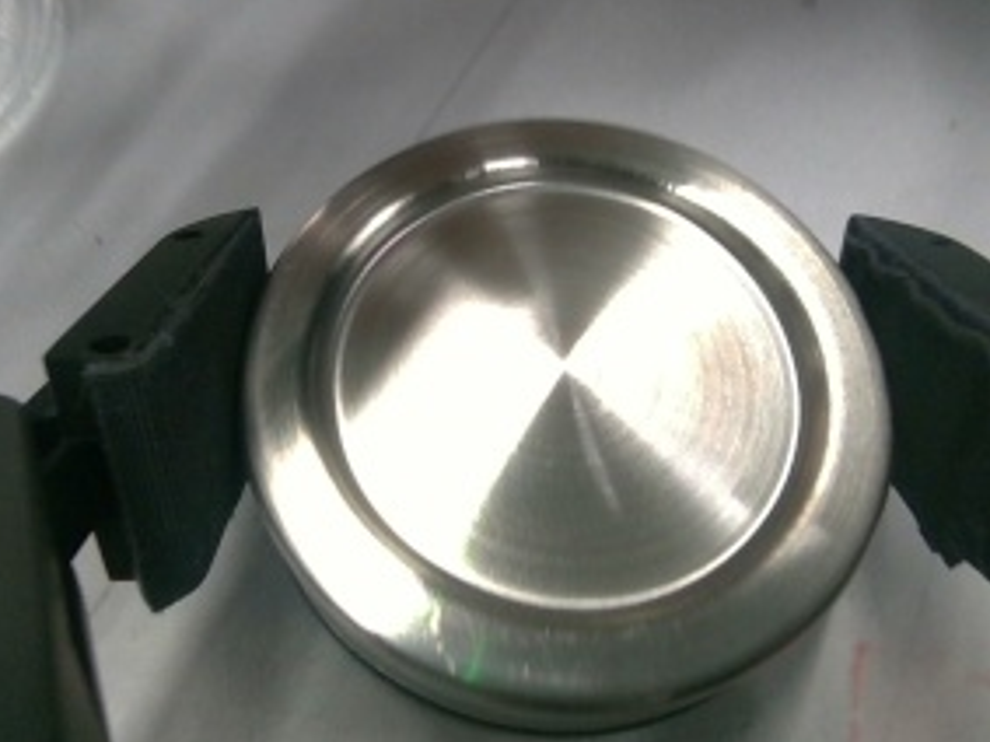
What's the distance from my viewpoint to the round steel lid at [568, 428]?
Looking through the camera, the round steel lid at [568, 428] is about 0.078 m away.
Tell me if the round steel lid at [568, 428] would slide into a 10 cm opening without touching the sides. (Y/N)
Y
